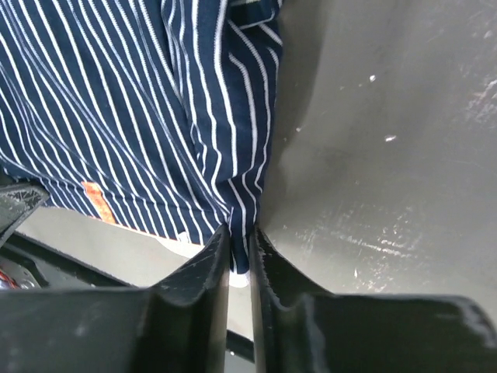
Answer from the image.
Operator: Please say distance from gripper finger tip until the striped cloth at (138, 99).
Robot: 2.9 inches
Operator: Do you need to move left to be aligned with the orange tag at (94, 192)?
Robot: Yes
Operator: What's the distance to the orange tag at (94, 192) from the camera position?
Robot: 6.3 inches
